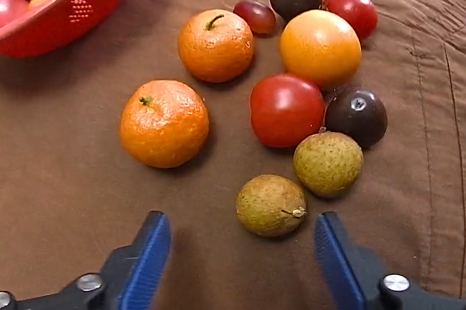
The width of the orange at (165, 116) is 3.9 centimetres.
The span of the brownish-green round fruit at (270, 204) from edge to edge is 2.8 centimetres.
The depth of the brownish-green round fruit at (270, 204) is 12.1 centimetres.
